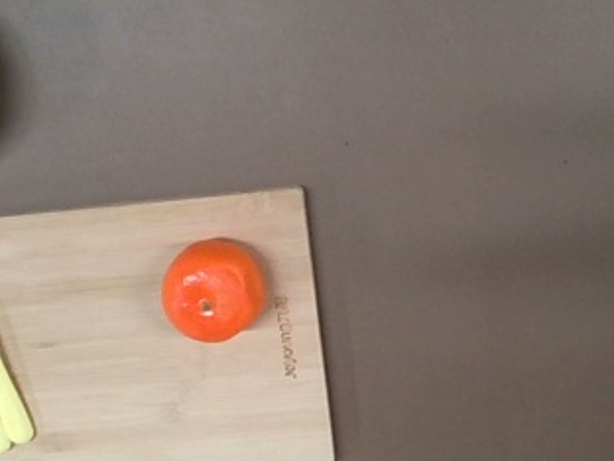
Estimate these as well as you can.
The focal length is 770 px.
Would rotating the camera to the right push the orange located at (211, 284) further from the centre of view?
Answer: yes
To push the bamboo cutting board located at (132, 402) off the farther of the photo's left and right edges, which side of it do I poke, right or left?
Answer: left
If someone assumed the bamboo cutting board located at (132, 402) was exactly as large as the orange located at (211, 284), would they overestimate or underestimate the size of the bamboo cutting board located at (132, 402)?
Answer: underestimate
